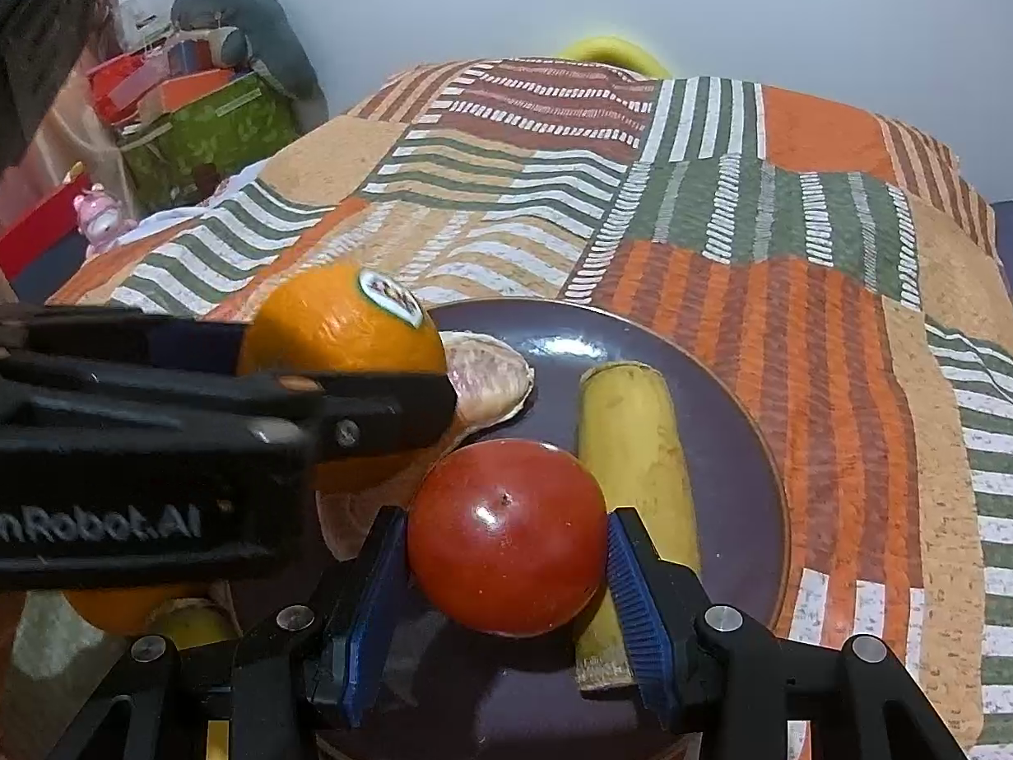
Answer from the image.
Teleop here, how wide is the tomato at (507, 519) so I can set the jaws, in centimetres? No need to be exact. 4
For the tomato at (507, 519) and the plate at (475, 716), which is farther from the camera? plate
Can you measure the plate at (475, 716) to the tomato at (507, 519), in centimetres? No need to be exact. 7
